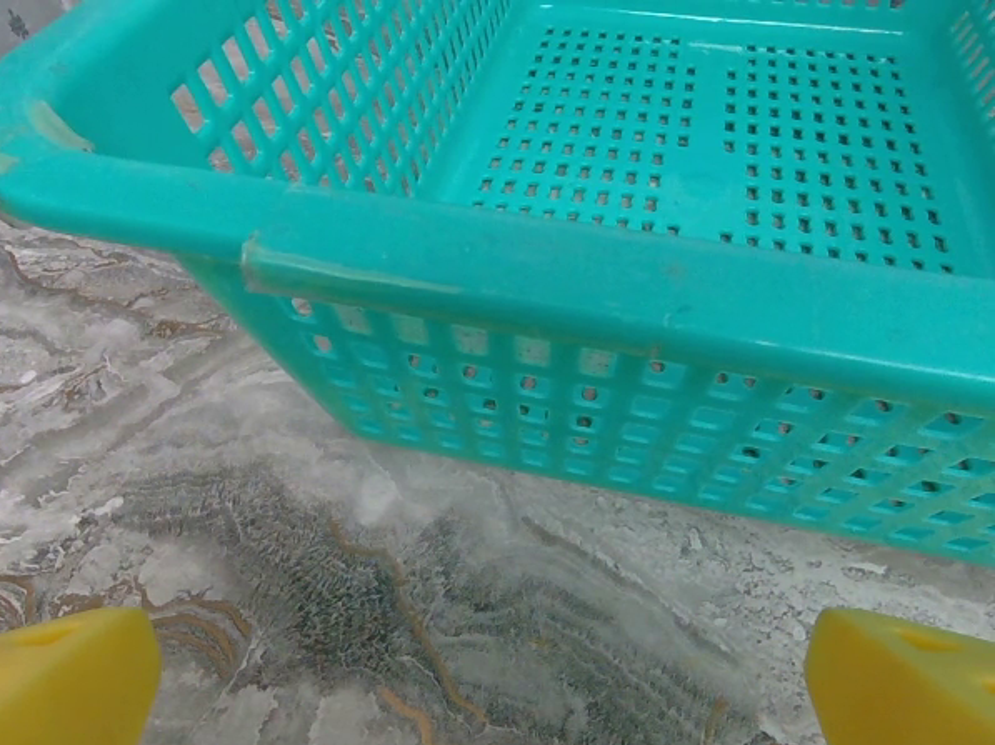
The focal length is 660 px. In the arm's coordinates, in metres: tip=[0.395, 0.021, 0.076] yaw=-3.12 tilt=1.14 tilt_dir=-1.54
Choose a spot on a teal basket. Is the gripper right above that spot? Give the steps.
Teal basket: pixel (595, 317)
Spot straight below the gripper: (486, 743)
Error right in the picture ≈ 0.015 m
Error up in the picture ≈ 0.024 m
Picture right, in the arm's axes = (cos(yaw), sin(yaw)) = (cos(-3.12), sin(-3.12)) = (-1.000, -0.022)
Picture up, in the arm's axes = (-sin(yaw), cos(yaw)) = (0.022, -1.000)
Move = error right × picture right + error up × picture up = 0.015 × (-1.000, -0.022) + 0.024 × (0.022, -1.000) = (-0.014, -0.024) m
Goal = tip + move = (0.395, 0.021) + (-0.014, -0.024) = (0.381, -0.003) m
Distance to move = √((-0.014)² + (-0.024)²) = 0.028 m
Lined up (within 0.02 m)? 0.028 ≥ 0.02, so no
